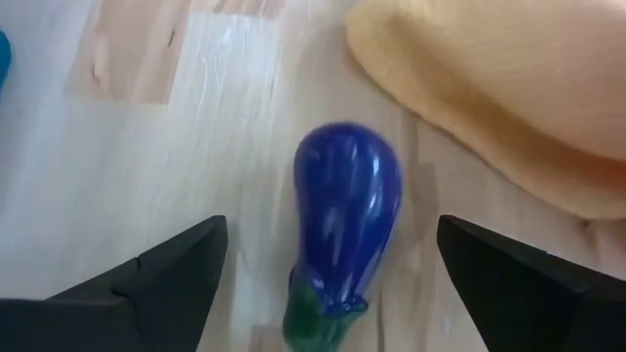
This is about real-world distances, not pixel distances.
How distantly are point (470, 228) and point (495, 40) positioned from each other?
6.3 centimetres

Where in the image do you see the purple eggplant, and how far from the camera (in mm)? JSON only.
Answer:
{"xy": [344, 217], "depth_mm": 95}

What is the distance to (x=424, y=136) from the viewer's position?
13.4cm

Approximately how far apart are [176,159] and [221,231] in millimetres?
41

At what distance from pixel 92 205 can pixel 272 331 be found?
81 millimetres

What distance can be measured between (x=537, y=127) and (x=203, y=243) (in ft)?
0.380

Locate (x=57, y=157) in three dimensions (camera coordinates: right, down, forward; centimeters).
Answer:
(-9.8, -0.7, 12.2)

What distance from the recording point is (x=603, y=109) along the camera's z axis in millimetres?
92

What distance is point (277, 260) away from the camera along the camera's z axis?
0.380ft

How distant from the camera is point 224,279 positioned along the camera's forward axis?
113 millimetres

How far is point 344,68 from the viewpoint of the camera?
0.141 meters

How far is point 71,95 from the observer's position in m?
0.130

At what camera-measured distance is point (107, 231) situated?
116mm

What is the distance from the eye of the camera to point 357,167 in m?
0.098

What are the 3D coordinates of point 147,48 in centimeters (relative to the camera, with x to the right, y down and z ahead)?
(-7.2, -5.6, 13.9)

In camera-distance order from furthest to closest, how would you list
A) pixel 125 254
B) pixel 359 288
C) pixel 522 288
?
pixel 125 254 → pixel 359 288 → pixel 522 288

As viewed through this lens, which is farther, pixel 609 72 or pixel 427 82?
pixel 427 82

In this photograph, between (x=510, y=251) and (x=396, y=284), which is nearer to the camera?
(x=510, y=251)
